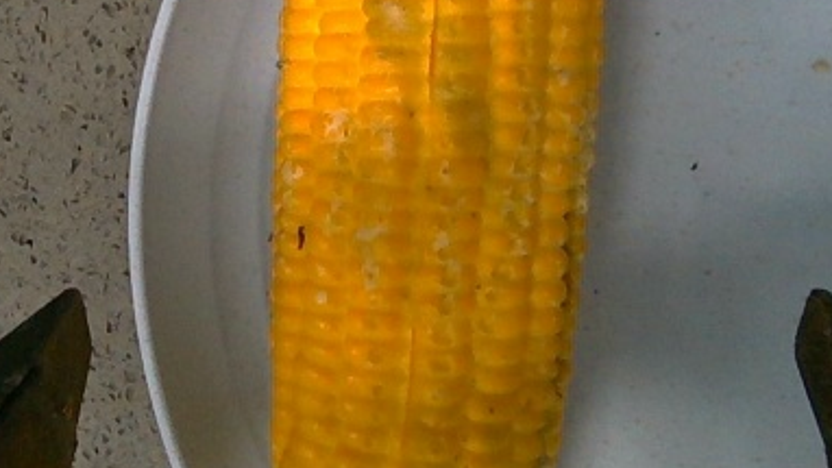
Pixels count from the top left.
fingertip line-up move for the corn at column 443, row 18: 0 cm right; 2 cm up.
the plate at column 824, row 116 depth value: 14 cm.
the plate at column 824, row 116 side relative to gripper (left/right): Right.
remaining stroke from the fingertips to the corn at column 443, row 18: 3 cm.
